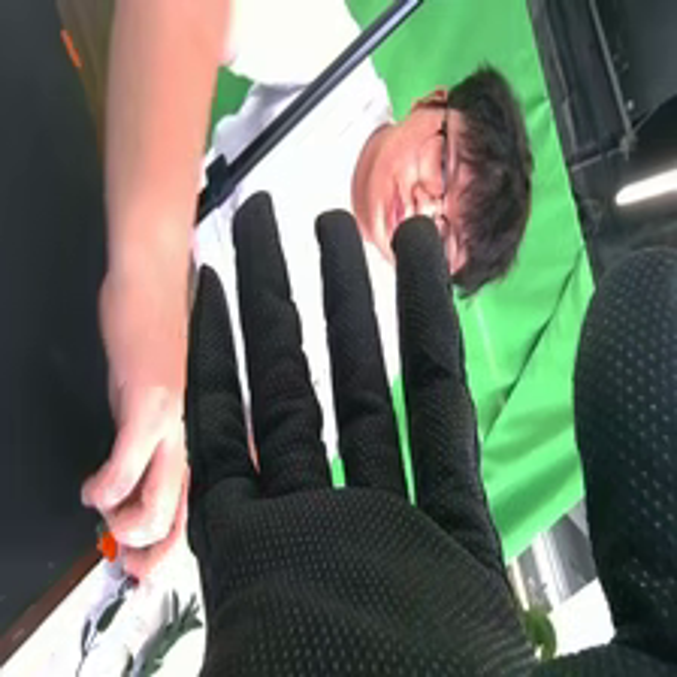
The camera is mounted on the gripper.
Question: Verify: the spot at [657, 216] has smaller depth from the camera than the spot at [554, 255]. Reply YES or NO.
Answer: NO

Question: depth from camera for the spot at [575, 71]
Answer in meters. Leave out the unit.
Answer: 2.36

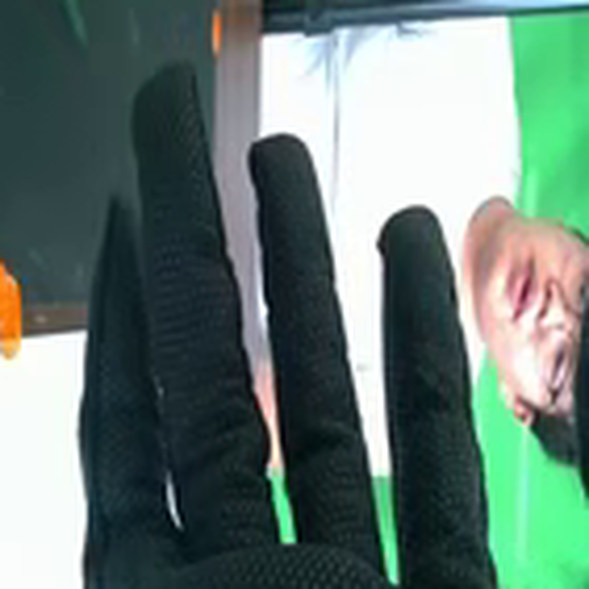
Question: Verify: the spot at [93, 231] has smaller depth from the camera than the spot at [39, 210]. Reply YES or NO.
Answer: NO

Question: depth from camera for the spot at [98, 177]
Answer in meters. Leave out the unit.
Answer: 0.23

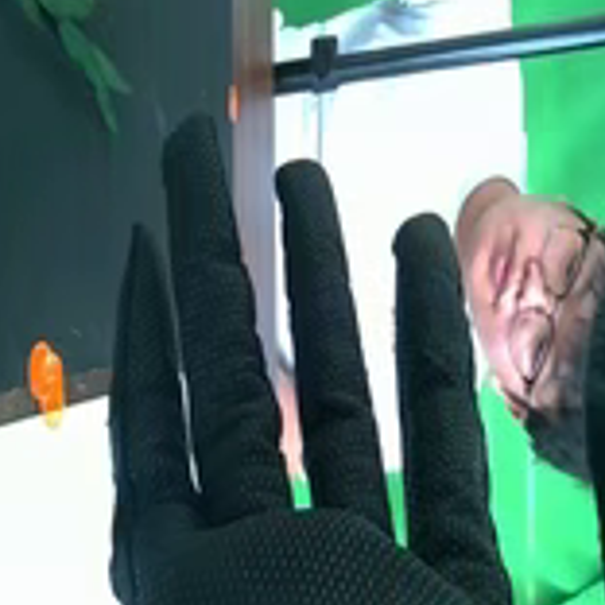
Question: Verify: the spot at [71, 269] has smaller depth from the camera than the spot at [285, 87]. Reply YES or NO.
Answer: YES

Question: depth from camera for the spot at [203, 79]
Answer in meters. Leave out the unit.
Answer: 0.33

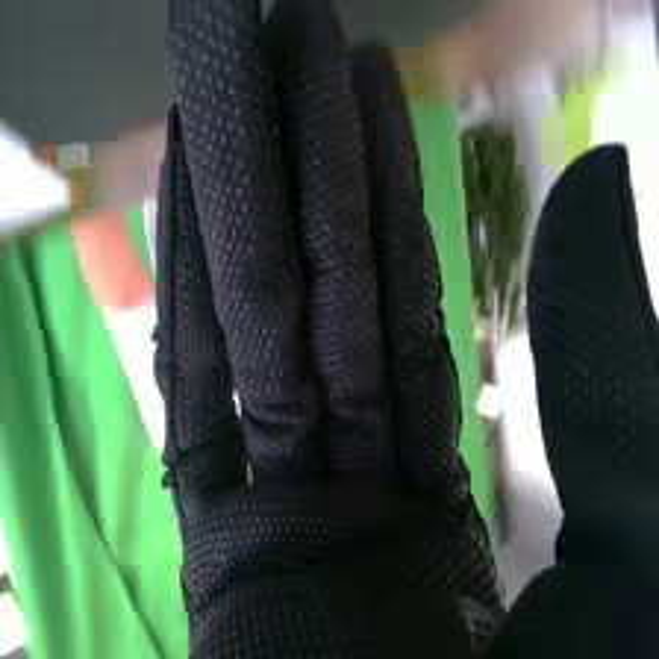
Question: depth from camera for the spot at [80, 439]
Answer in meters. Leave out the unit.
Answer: 1.23

